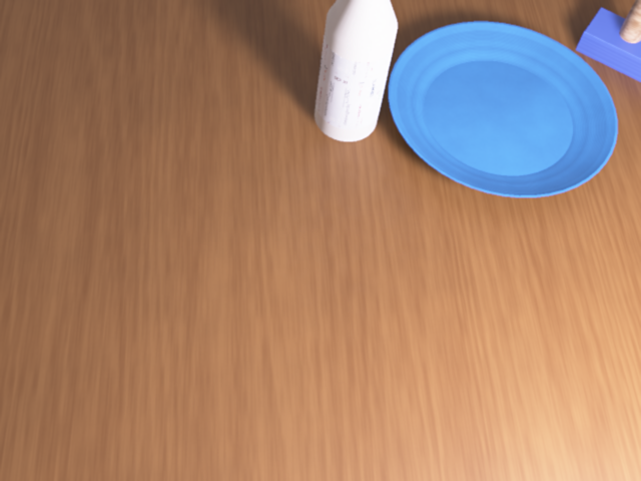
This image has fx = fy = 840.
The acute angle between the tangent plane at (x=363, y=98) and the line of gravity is 0 degrees.
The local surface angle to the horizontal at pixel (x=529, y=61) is 24 degrees.
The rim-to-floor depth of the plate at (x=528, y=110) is 1.5 cm.
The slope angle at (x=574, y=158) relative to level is 24 degrees.
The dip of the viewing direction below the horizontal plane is 57 degrees.
